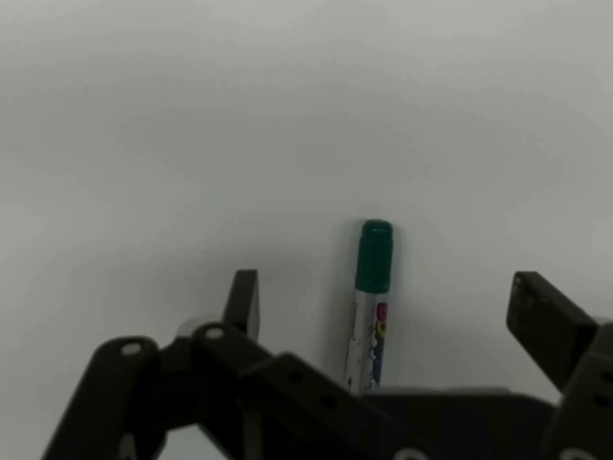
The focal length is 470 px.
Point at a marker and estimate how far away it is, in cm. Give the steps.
Location: (371, 286)
Edge pixels: (353, 305), (387, 308)
Span in pixels = √((387 - 353)² + (308 - 305)²) = 34 px
Actual span ≈ 1.6 cm
Depth = focal length · actual span / span in pixels = 470 · 1.6 / 34 = 22.1 cm
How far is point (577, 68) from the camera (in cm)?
22.1
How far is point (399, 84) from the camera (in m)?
0.220
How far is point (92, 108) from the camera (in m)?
0.219
